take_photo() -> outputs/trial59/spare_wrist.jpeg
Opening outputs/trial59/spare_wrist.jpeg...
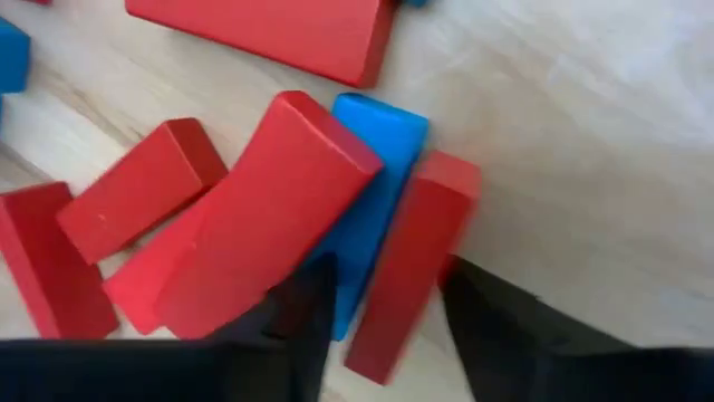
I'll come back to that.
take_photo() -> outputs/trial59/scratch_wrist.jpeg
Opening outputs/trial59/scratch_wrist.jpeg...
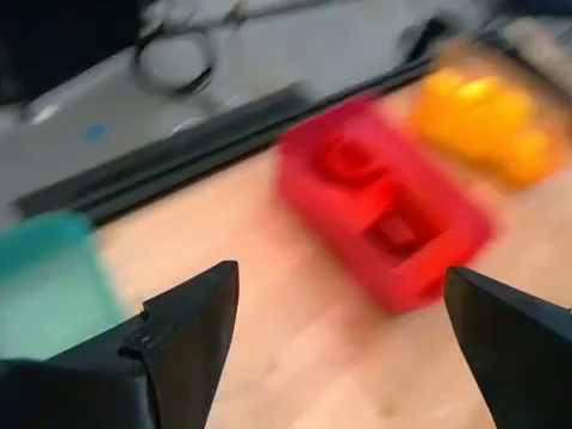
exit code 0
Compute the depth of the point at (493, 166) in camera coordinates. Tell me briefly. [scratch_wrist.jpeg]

Looks like 455 millimetres.

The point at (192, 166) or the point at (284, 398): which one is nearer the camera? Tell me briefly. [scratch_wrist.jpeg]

The point at (284, 398), by the look of it.

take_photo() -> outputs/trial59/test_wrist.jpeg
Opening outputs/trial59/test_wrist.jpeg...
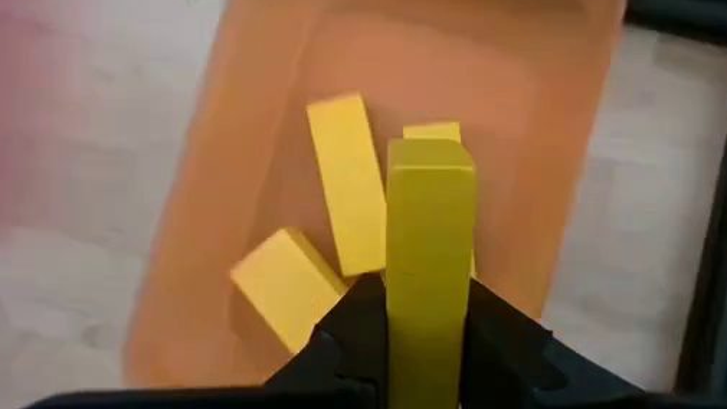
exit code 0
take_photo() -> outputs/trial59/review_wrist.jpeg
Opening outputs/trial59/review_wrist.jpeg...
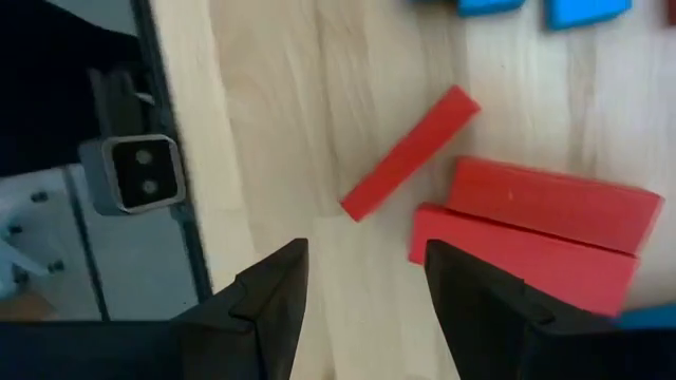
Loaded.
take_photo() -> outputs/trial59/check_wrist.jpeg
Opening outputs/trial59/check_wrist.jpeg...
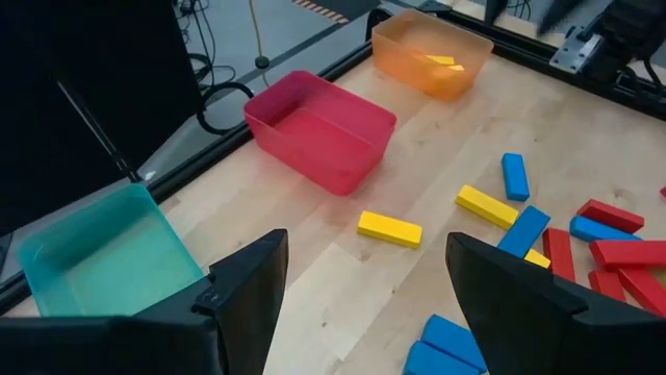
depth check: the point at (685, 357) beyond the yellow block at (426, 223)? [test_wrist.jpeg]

yes

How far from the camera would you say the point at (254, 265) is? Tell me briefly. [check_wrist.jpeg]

The depth is 79 millimetres.

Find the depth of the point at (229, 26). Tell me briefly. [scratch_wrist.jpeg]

That's 1813 millimetres.

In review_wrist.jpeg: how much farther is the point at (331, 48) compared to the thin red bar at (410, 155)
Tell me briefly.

Roughly 27 millimetres.

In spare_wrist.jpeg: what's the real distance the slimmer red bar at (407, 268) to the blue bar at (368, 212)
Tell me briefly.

Close to 21 millimetres.

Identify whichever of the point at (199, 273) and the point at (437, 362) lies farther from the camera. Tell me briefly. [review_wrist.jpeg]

The point at (199, 273) is the farther one.

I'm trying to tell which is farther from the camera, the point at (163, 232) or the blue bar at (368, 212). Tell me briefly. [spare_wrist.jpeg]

Probably the point at (163, 232).

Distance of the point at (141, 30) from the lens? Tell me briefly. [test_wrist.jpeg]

Close to 228 millimetres.

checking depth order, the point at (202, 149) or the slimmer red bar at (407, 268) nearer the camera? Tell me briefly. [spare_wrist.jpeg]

Pretty sure it's the slimmer red bar at (407, 268).

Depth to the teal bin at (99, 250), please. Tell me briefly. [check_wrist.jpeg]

It's roughly 390 millimetres from the lens.

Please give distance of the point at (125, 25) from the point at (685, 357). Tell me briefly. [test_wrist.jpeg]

Close to 301 millimetres.

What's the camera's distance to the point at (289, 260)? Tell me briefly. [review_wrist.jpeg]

Around 84 millimetres.

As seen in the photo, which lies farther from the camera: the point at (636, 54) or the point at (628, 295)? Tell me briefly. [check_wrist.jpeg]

The point at (636, 54).

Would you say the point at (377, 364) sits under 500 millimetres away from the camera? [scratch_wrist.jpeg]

yes

